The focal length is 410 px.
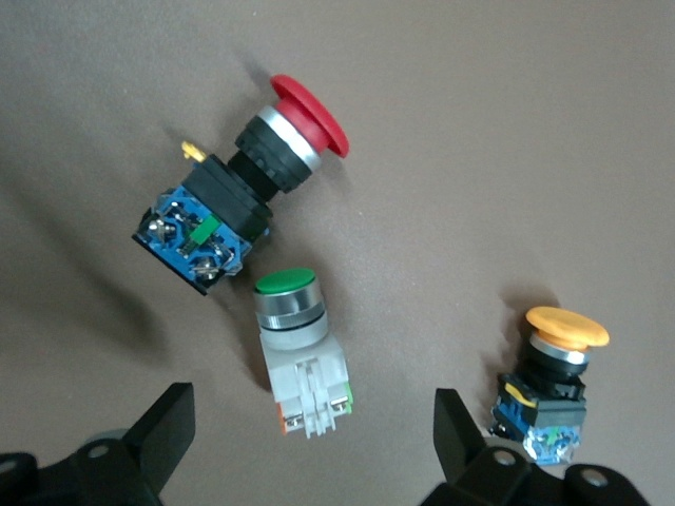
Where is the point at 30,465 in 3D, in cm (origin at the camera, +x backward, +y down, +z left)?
(-9.8, 5.0, 7.5)

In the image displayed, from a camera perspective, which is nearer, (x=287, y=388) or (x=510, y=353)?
(x=287, y=388)

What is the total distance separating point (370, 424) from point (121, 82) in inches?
7.17

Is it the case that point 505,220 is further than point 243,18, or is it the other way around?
point 505,220

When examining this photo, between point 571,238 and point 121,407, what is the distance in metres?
0.229

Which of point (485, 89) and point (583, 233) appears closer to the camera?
point (485, 89)

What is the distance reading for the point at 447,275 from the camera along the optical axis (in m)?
0.198

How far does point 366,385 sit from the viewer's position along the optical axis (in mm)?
197

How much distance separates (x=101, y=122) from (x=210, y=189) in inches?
2.08

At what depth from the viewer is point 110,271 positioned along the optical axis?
155 mm

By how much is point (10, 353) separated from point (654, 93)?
1.036 ft

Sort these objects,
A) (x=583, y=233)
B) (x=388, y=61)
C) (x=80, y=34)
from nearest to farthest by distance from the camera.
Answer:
(x=80, y=34)
(x=388, y=61)
(x=583, y=233)

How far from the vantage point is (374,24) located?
0.540 feet

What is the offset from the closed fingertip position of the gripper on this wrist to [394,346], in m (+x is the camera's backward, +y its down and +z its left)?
(-0.033, -0.019, -0.036)

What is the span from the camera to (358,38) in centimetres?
16.4

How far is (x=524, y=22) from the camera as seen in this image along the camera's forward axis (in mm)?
183

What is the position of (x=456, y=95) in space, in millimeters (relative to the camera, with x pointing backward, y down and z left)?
(-181, -72, -51)

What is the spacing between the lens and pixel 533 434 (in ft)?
0.657

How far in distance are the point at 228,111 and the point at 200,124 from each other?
0.038ft

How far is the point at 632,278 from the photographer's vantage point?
233mm

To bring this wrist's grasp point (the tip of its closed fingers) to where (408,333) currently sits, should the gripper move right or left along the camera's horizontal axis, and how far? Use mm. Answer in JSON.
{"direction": "right", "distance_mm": 43}

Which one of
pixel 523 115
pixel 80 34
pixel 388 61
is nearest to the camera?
pixel 80 34

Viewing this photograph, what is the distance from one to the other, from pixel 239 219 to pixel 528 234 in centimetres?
14.8

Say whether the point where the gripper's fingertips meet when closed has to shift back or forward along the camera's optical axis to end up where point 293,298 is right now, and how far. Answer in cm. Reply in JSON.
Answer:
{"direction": "back", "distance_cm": 2.0}

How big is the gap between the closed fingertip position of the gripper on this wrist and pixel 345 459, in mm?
56

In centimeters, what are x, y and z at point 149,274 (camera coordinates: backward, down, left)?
(-16.0, 0.7, 7.5)

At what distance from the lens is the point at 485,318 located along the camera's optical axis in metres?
0.210
